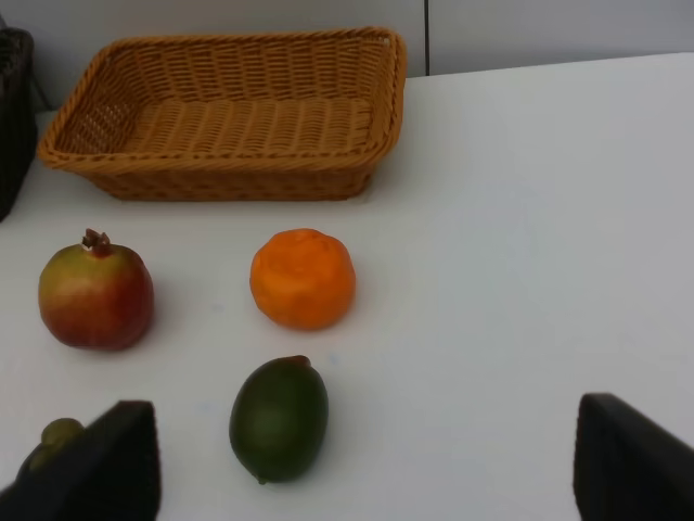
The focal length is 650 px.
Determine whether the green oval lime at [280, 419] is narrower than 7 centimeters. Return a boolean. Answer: True
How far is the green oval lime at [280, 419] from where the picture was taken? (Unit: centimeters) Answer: 36.2 centimeters.
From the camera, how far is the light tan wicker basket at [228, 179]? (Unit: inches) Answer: 20.9 inches.
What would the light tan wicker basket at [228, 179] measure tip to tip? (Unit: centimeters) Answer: 30.2 centimeters.
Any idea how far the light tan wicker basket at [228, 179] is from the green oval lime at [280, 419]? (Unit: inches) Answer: 9.3 inches.
